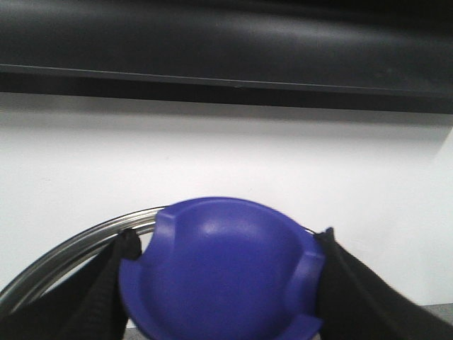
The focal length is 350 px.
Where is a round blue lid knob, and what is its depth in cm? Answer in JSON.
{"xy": [228, 269], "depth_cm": 11.1}
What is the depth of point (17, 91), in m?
0.289
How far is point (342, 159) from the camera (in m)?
0.435
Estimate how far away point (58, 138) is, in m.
0.366
